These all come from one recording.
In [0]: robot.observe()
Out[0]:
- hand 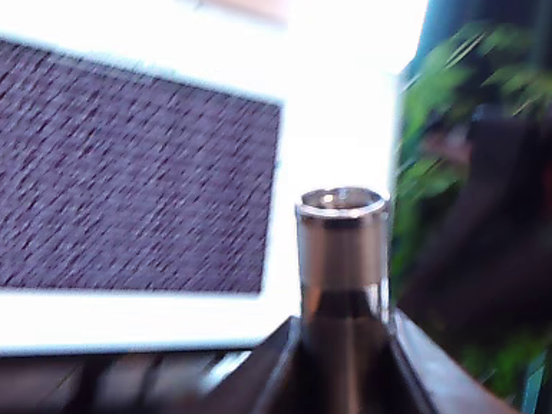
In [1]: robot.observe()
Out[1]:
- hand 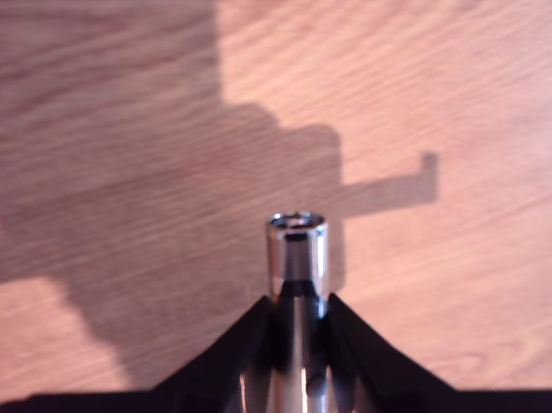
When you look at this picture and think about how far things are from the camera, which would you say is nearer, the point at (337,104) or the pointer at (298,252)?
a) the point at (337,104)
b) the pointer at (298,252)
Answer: b)
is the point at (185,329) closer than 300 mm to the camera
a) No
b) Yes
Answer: b)
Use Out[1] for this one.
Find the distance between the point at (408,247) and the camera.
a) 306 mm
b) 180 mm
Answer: b)
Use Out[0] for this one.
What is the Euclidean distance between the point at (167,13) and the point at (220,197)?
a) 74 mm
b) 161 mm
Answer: b)
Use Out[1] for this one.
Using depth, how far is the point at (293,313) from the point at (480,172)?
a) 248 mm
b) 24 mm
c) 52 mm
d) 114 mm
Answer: d)
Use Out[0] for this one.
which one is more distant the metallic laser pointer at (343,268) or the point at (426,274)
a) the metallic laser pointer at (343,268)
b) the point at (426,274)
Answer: b)
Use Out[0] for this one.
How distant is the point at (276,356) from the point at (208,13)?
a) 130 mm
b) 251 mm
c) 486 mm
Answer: c)
